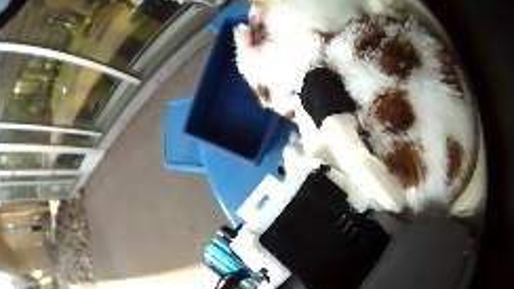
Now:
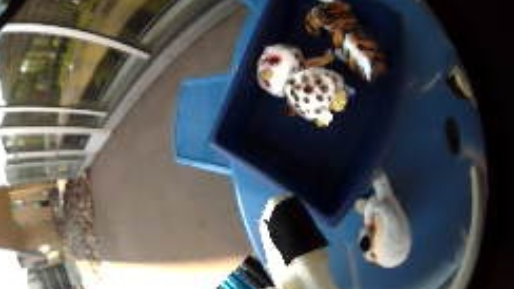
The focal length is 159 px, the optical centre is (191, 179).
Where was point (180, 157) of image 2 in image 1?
[168, 165]
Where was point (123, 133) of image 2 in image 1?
[116, 152]
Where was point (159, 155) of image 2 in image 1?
[150, 169]
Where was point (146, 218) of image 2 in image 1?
[140, 230]
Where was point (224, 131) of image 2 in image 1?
[190, 125]
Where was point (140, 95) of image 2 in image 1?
[131, 117]
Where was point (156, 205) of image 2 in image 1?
[149, 216]
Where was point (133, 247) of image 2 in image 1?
[128, 262]
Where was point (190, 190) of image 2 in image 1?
[180, 198]
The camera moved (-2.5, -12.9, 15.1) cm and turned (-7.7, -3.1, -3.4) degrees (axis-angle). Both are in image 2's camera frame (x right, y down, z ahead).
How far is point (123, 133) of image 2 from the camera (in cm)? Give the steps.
In image 1: (116, 152)
Lens distortion: too large to triangulate
Depth by eye ≈ 213.1 cm
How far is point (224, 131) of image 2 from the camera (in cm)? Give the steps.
In image 1: (190, 125)
Lens distortion: small
Without the rotation = (190, 125) rotated by (7.7, 3.1, 3.4) degrees = (203, 100)
Parallax in y = 100 - 131 = -31 px
Pixels from centre = 100 - 179 = -79 px
Depth = (focal length × move down - pixels from centre × move ahead) / parallax = (159 × (-12.9) - (-79) × 15.1) / (-31) = (-2051.1 - (-1192.9)) / (-31) = -858.2 / (-31) = 27.7 cm
